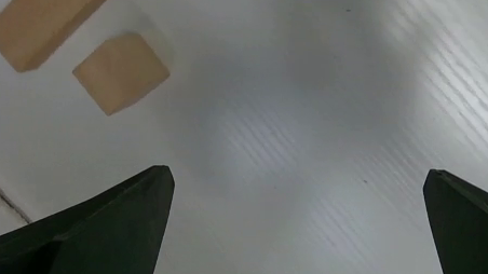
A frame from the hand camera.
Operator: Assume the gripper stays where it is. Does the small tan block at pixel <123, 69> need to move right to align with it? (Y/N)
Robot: Y.
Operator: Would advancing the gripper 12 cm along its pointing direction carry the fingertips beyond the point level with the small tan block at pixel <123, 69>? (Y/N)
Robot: Y.
